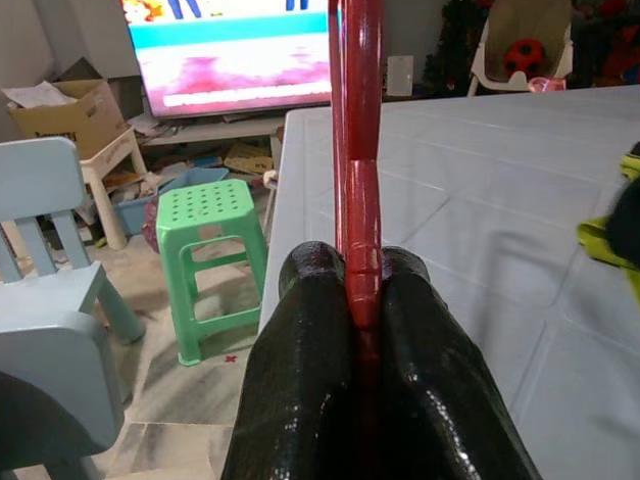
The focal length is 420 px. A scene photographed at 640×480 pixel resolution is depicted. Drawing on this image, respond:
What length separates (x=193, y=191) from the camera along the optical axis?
3.794 feet

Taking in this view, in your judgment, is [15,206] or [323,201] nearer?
[323,201]

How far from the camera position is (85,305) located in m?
1.009

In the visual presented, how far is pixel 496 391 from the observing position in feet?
0.203

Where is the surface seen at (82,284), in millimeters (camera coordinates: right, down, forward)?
(-617, 115, 1058)

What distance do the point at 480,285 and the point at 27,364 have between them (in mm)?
445

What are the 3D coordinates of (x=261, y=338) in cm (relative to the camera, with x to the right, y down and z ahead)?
(-1.0, 1.7, 7.0)

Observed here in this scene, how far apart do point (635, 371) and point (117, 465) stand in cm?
105.9

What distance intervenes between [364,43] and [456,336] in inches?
2.23

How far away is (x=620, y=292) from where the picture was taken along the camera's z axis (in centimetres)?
25.8

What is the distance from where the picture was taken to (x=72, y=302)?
0.997m

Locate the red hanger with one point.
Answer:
[359,146]

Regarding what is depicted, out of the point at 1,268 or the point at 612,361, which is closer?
the point at 612,361

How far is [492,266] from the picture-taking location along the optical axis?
0.945ft

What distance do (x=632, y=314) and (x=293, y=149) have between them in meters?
0.402

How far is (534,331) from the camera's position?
0.765 feet

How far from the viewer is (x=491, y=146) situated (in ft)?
1.646

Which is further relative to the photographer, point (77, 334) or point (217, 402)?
point (217, 402)
